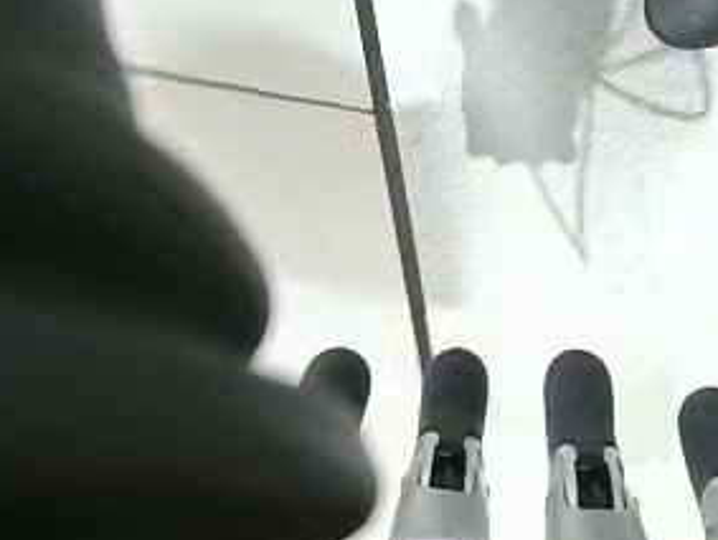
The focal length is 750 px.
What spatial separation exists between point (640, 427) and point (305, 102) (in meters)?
0.340

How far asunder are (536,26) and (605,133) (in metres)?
0.090

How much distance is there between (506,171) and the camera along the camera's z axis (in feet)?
1.872

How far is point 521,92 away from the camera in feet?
1.840

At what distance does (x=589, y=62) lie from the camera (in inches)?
21.28

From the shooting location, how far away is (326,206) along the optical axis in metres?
0.459

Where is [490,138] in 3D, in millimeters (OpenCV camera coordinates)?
(100, -98, 573)

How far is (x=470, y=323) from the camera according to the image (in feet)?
1.946

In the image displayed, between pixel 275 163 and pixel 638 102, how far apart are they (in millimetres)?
271

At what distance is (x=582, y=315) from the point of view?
560 millimetres

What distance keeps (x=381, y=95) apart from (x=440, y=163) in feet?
0.216

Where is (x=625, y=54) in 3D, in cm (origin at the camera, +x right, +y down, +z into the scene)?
(18.6, -15.0, 53.1)

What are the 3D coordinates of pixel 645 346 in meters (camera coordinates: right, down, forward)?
(0.215, 0.056, 0.544)

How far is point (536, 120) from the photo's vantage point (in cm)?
55.9

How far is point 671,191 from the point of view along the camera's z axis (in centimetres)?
52.8

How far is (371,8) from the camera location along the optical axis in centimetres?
59.4

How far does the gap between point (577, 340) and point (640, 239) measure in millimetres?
89
